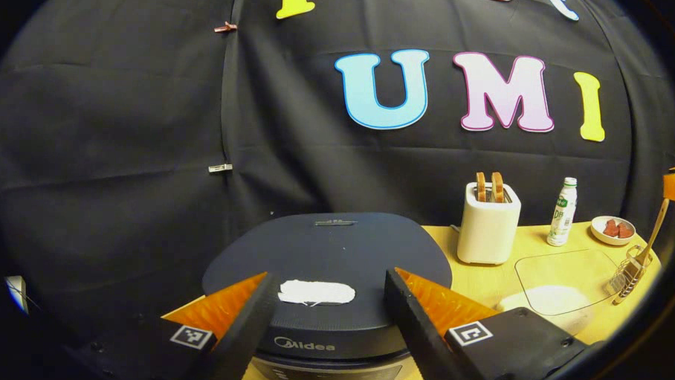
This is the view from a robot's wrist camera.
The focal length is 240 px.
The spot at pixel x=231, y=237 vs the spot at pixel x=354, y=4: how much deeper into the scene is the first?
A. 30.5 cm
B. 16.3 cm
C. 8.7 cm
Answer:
A.
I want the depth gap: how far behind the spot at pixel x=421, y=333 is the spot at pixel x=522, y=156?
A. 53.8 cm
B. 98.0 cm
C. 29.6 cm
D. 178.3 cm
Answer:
A.
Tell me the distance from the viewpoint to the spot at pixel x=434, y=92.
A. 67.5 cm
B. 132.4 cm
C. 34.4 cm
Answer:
A.
